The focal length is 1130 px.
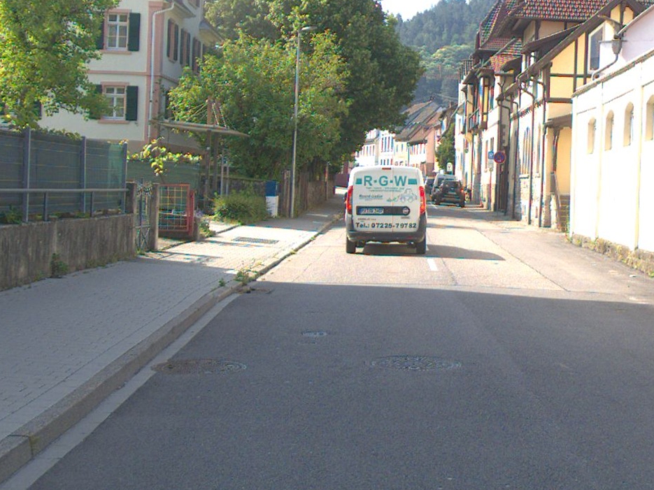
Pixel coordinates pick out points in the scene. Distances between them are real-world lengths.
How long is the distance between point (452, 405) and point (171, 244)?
1642cm

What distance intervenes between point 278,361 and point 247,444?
9.87 ft

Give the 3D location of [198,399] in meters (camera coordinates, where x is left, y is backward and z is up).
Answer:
(0.90, -8.17, -1.04)

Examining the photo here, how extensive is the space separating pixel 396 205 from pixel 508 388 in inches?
595

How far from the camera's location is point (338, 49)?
176 ft

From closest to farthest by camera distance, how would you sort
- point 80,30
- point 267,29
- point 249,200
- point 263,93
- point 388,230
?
point 388,230 < point 249,200 < point 263,93 < point 80,30 < point 267,29

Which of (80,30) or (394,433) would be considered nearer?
(394,433)

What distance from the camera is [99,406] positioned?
7921 millimetres

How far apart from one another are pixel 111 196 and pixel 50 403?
11.3 metres

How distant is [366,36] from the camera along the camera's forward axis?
54995mm

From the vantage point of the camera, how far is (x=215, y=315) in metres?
13.2

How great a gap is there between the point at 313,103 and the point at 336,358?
3077 centimetres

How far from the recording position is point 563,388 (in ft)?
28.7

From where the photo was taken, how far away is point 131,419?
7.57m

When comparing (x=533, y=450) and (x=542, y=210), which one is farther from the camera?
(x=542, y=210)

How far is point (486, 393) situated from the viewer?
8.47m

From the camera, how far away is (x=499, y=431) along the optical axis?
23.8 ft

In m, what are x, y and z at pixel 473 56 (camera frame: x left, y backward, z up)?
(-9.23, -70.71, 11.36)

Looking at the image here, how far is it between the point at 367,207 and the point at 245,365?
46.7ft

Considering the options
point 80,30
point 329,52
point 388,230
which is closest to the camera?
point 388,230

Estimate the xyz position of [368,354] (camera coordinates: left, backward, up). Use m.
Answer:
(-0.38, -10.37, -0.95)

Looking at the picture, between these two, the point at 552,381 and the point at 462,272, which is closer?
the point at 552,381

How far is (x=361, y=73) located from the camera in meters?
52.9
